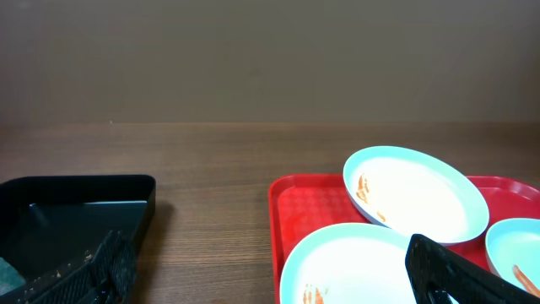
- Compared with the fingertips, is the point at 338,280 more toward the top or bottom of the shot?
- The point at 338,280 is nearer the bottom of the shot than the fingertips.
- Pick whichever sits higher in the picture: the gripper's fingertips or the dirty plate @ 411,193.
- In the picture, the dirty plate @ 411,193 appears higher than the gripper's fingertips.
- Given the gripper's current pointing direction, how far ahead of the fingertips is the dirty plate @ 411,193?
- About 26.6 centimeters, forward only.
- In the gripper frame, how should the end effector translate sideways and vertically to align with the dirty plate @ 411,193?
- Shift 20.8 centimeters to the right and 16.0 centimeters down.
